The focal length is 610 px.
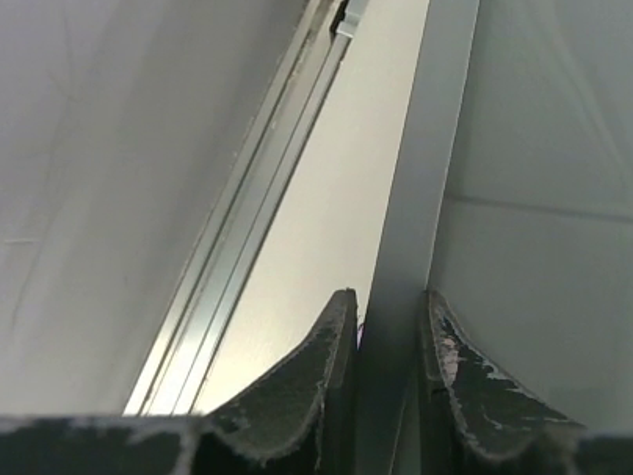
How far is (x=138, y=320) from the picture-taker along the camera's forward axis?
41.9cm

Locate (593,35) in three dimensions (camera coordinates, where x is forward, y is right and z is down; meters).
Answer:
(0.139, 0.067, -0.049)

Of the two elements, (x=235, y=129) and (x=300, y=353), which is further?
(x=235, y=129)

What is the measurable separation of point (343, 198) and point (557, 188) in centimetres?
28.0

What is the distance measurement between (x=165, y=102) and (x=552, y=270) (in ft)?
0.841

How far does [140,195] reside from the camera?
35.4cm

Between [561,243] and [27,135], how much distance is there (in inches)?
7.77

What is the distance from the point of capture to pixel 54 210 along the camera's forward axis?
27.8cm

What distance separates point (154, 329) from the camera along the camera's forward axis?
443 millimetres

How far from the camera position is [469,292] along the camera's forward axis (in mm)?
139

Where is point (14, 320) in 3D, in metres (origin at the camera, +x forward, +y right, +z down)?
(0.284, -0.130, 0.036)

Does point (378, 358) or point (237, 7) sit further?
point (237, 7)

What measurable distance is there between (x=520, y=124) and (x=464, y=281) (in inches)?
1.57

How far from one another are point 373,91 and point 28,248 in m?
0.246

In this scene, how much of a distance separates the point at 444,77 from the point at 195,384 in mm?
317

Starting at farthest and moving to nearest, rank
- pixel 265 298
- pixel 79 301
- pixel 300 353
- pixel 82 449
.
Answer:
pixel 265 298, pixel 79 301, pixel 300 353, pixel 82 449

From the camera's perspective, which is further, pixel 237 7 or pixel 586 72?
pixel 237 7

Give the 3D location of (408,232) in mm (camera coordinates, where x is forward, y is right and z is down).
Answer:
(137, 21, -1)

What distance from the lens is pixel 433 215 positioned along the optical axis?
0.443ft

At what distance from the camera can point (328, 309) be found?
0.428ft

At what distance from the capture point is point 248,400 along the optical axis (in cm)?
8.7

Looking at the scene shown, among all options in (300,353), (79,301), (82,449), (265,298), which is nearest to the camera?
(82,449)

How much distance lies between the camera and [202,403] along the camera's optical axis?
400 mm
